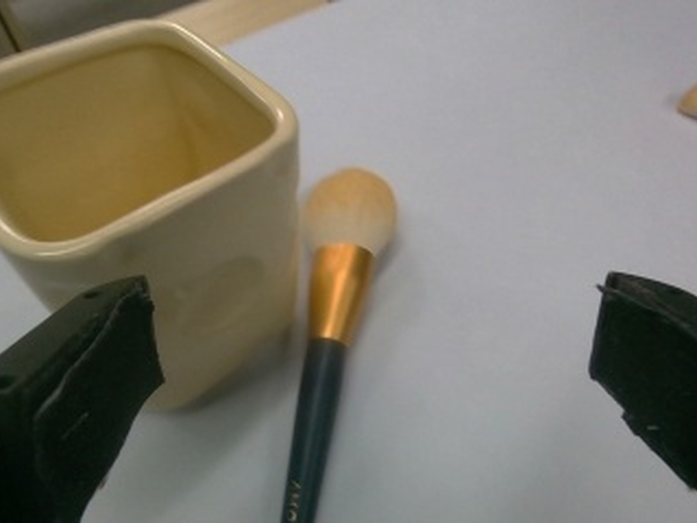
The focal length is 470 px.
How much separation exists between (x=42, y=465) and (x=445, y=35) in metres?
0.396

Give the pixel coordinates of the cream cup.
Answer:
[138,195]

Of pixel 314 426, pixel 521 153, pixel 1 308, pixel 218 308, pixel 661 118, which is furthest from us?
pixel 661 118

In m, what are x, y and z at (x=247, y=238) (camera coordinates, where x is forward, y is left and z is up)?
(0.139, 0.030, 0.007)

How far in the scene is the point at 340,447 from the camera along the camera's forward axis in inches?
7.33

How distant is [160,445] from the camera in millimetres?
180

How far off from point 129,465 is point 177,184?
0.114m

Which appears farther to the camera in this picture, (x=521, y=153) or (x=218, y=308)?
(x=521, y=153)

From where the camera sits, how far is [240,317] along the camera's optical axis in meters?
0.169

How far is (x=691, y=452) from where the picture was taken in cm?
7.2

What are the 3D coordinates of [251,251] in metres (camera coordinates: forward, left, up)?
(0.146, 0.030, 0.003)

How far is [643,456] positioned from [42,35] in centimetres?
160.7

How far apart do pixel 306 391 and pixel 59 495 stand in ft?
0.413

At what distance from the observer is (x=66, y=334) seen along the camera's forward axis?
2.65 inches

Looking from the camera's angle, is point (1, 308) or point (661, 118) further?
point (661, 118)

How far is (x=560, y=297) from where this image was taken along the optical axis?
0.238 m

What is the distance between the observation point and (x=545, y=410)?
0.203 meters

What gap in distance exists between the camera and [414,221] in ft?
0.850

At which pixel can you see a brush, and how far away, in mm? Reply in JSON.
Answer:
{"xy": [327, 327], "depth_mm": 197}
